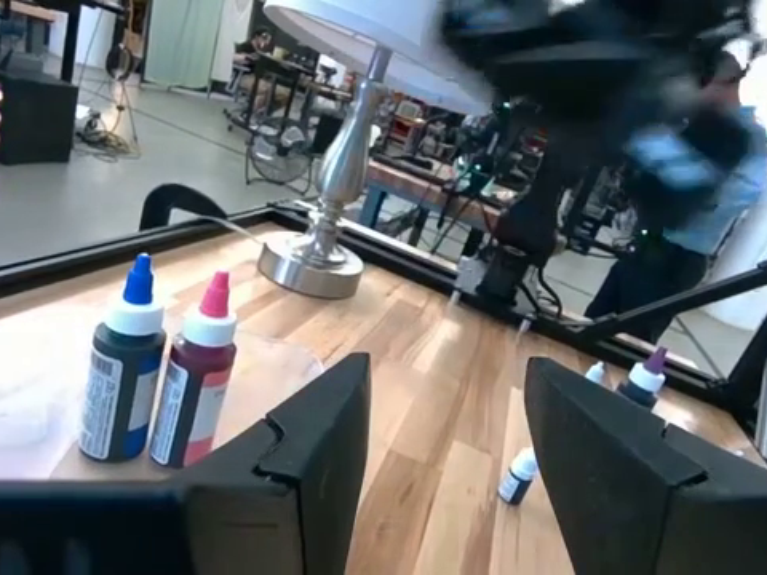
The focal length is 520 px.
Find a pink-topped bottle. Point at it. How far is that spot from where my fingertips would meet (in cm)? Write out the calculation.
Where the fingertips would meet: at (458, 383), depth ~ 11.0 cm
Pink-topped bottle: at (202, 380), depth ~ 27.8 cm
Ahead = object depth - fingertip depth = 27.8 - 11.0 = 16.8 cm
Right of the fingertips ~ -12.2 cm
Down from the fingertips ~ 2.8 cm
Total distance = sqrt(ahead**2 + right**2 + down**2) = sqrt(16.8**2 + (-12.2)**2 + 2.8**2) = 21.0 cm
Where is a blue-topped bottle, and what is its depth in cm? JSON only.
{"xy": [122, 384], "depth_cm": 26.4}
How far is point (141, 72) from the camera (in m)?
5.03
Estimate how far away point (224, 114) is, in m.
5.55
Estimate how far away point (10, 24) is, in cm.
341.9
